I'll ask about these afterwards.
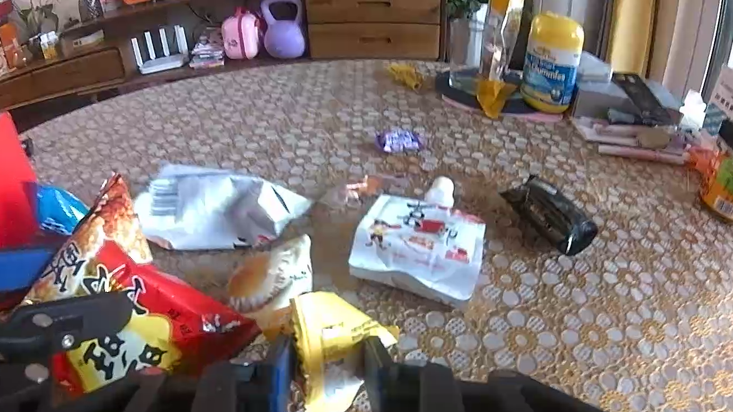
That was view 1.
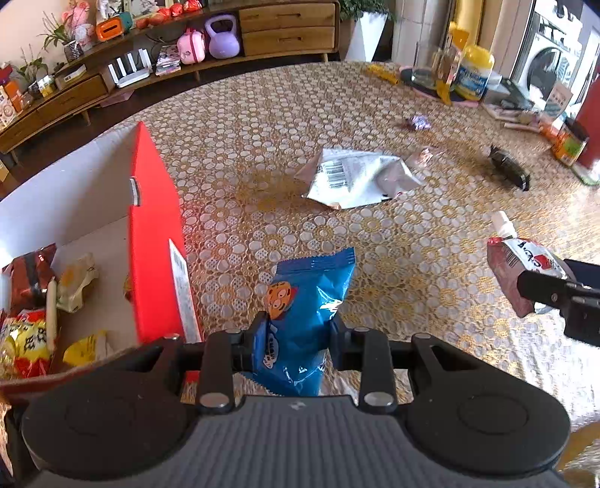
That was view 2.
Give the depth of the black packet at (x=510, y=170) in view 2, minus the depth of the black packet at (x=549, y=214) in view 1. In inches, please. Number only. 1.6
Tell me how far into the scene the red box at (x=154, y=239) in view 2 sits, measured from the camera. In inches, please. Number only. 6.9
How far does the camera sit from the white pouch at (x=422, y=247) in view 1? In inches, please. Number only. 8.5
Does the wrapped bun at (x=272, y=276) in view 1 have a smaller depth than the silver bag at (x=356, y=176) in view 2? yes
